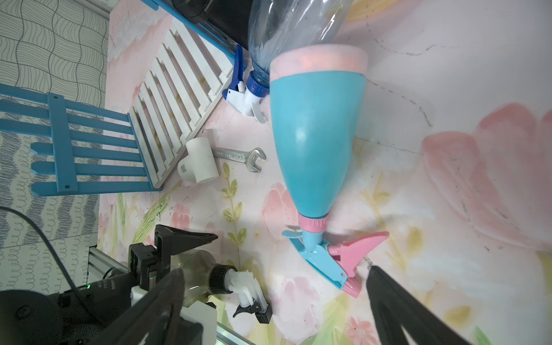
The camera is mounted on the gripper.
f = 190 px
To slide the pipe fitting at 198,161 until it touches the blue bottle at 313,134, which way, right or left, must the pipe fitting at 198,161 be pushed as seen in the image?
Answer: Right.
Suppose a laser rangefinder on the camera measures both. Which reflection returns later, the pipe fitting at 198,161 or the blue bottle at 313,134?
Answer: The pipe fitting.
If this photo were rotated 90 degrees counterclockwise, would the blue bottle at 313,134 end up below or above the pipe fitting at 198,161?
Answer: Above.
